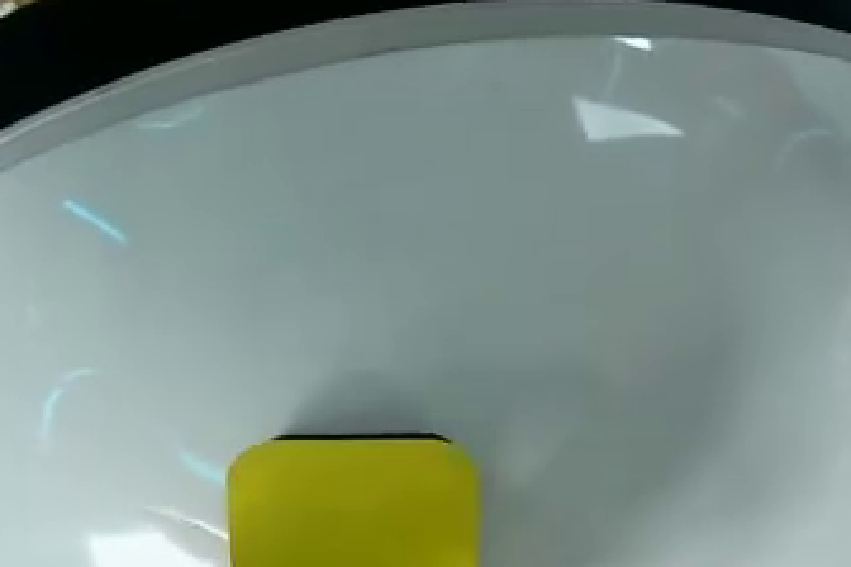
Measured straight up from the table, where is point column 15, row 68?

Approximately 0.0 cm.

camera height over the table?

Approximately 12.7 cm.

